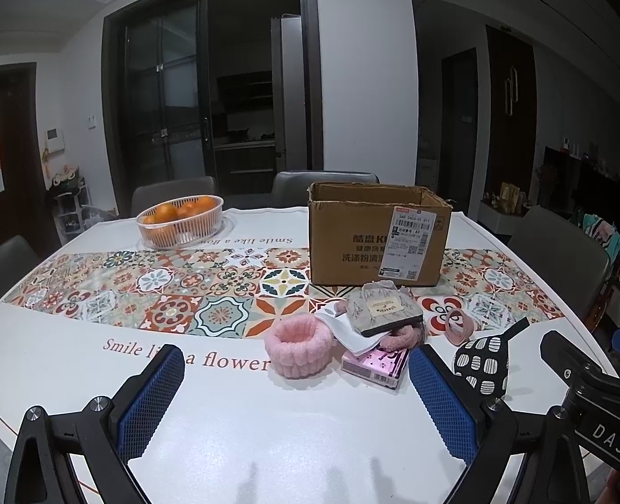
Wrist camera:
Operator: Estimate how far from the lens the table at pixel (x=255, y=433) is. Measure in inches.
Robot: 9.2
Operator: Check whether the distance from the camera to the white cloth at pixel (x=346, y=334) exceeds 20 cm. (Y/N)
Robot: Y.
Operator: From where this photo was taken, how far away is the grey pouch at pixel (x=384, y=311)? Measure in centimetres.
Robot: 34.6
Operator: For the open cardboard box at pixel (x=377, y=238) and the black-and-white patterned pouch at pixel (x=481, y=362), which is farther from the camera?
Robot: open cardboard box
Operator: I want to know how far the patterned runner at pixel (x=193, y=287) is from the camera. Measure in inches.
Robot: 18.9
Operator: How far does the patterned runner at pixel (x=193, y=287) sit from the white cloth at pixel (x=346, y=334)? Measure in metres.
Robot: 0.310
